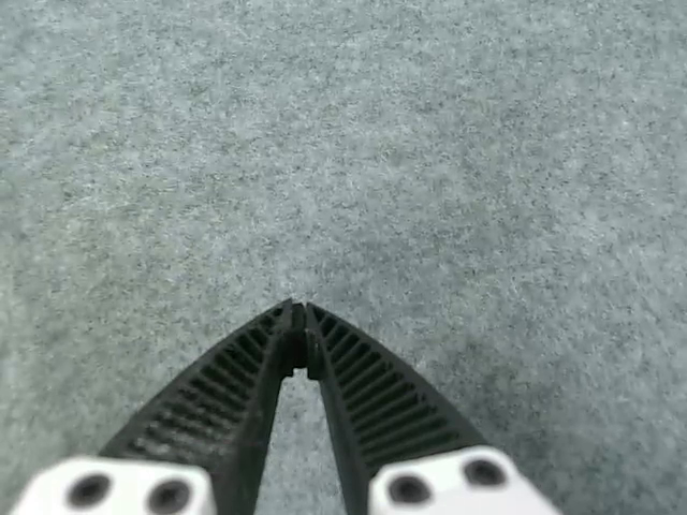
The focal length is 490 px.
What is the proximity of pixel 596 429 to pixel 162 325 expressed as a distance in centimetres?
16.5

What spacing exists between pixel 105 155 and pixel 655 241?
24.0 centimetres

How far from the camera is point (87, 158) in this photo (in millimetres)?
217

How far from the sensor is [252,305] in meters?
0.192

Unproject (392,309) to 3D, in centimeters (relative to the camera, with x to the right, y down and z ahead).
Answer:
(2.1, 2.3, 19.2)

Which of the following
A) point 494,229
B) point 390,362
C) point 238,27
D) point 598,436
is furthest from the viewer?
point 238,27

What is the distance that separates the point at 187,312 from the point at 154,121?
0.094m

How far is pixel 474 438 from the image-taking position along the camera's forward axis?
0.086m

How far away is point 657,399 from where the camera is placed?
18.0cm

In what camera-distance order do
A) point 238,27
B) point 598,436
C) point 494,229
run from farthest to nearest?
point 238,27
point 494,229
point 598,436

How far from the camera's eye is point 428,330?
0.620ft

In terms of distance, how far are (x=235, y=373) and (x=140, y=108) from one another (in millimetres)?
169

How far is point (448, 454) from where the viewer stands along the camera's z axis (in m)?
0.081

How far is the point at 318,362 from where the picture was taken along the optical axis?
0.388 feet

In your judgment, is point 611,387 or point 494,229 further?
point 494,229

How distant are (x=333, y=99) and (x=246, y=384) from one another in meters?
0.166

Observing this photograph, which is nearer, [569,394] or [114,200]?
[569,394]

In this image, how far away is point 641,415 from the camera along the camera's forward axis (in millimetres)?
178

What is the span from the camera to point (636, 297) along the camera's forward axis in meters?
0.196

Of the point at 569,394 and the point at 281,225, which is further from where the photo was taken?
the point at 281,225

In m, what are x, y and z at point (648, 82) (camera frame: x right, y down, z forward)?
(0.152, -0.083, 0.239)

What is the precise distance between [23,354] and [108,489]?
13.9cm

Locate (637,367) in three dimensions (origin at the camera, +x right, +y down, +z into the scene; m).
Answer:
(0.113, 0.044, 0.185)
